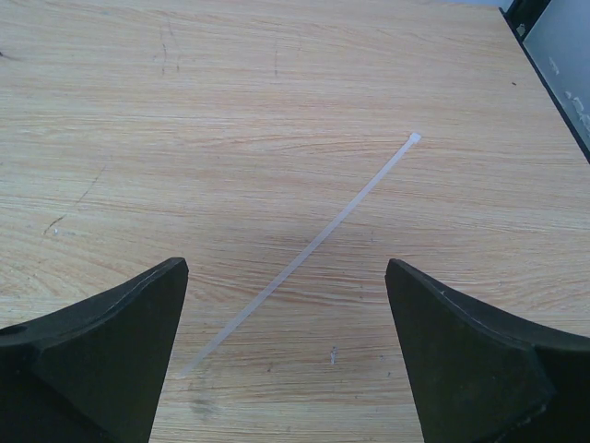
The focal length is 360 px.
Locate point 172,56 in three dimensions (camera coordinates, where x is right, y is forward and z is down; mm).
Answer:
(-103, 333, -149)

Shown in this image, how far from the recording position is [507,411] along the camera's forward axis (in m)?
0.07

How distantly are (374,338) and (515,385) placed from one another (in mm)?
151

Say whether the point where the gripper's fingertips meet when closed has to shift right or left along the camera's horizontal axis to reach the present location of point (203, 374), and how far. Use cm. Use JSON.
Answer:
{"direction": "left", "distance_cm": 3.8}

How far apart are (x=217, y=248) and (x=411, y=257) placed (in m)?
0.13

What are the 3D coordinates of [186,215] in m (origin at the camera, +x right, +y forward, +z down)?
(-0.066, 0.244, -0.002)

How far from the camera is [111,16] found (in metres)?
0.36

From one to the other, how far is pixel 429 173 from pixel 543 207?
0.09 metres

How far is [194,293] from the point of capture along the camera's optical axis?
21.5cm

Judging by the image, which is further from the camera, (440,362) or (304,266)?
(304,266)

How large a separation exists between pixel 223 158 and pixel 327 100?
11.2 cm

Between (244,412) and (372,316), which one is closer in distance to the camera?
(244,412)

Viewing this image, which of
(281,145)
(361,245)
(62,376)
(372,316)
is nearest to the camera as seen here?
(62,376)

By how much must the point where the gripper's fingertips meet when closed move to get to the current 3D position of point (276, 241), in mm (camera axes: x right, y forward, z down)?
(0, 89, -3)

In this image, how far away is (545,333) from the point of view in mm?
71

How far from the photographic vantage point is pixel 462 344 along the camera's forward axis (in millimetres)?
83

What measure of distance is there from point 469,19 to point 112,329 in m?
0.49

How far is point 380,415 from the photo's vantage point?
187 mm

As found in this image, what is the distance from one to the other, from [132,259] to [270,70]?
212 mm

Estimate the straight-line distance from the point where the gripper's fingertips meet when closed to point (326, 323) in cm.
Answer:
8.2

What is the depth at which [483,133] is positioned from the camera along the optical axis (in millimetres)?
310

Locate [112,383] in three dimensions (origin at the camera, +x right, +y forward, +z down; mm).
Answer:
(-42, 89, 41)

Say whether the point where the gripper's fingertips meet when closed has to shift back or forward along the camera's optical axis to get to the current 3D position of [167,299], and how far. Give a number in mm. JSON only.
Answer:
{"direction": "back", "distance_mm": 23}

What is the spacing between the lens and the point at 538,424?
61 mm

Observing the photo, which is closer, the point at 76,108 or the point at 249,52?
the point at 76,108

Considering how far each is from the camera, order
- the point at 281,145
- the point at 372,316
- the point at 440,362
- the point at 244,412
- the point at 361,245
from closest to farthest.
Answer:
1. the point at 440,362
2. the point at 244,412
3. the point at 372,316
4. the point at 361,245
5. the point at 281,145

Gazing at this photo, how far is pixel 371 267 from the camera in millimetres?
233
